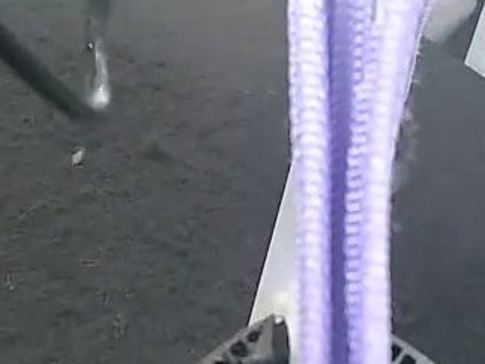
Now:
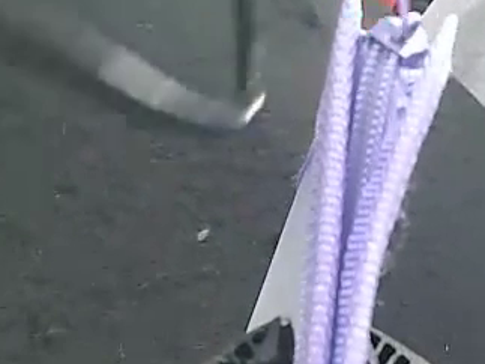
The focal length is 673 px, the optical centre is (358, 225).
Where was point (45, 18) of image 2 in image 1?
out of view
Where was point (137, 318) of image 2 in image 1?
[20, 250]
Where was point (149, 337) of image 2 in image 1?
[37, 266]
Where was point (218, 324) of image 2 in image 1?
[110, 241]
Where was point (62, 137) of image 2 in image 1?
out of view
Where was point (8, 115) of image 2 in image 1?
out of view
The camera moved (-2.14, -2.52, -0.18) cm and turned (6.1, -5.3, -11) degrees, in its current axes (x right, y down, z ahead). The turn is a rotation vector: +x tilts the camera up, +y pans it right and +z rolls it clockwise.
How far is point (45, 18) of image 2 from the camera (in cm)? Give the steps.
Same point in image 1: out of view, so can't triangulate
Depth ≈ 45.0 cm
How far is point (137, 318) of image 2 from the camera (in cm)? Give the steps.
Same point in image 1: (20, 250)
Lens distortion: small
Corrected for the turn = (20, 250) rotated by (-6.1, 5.3, 11) degrees = (88, 262)
Shift in y = 262 − 318 = -56 px
Pixels from centre = 262 − 225 = 37 px
Depth = (focal length × move down − pixels from centre × move ahead) / shift = (673 × (-2.52) − 37 × (-0.18)) / (-56) = (-1695.96 − (-6.66)) / (-56) = -1689.3 / (-56) = 30.2 cm
